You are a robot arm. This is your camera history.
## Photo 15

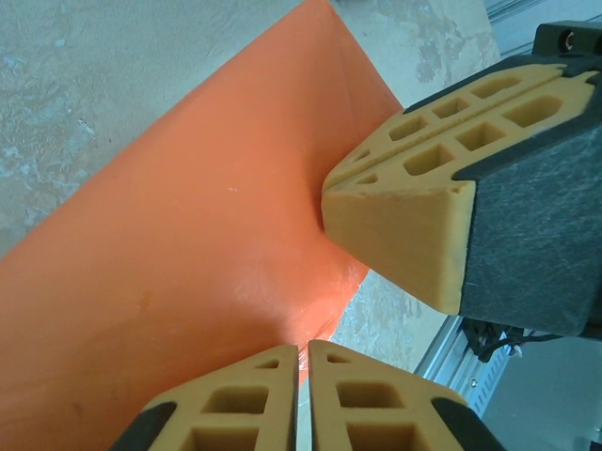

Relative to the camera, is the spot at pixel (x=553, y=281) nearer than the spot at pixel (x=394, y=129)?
Yes
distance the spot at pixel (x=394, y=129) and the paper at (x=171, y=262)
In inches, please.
2.7 inches
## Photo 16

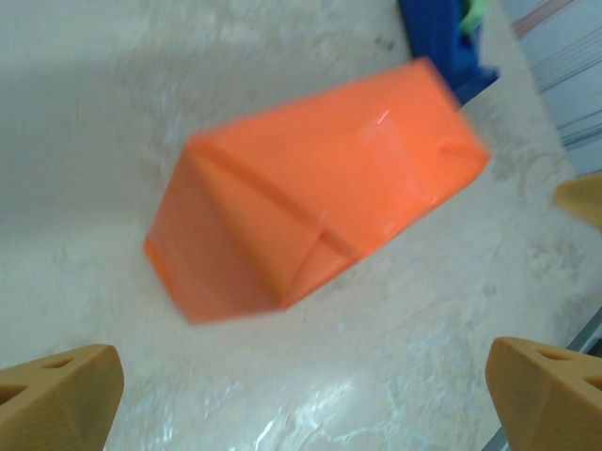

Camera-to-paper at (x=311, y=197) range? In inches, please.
5.4 inches
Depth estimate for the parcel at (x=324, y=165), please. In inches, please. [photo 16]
5.6 inches
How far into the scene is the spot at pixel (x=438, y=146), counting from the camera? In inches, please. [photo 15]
3.4 inches
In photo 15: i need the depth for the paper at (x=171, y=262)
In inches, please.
3.1 inches
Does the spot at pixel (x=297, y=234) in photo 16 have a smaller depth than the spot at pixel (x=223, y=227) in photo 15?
No
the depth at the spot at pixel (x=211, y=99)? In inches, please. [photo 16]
11.8 inches
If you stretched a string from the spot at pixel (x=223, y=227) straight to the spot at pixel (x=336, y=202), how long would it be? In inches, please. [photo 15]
1.1 inches
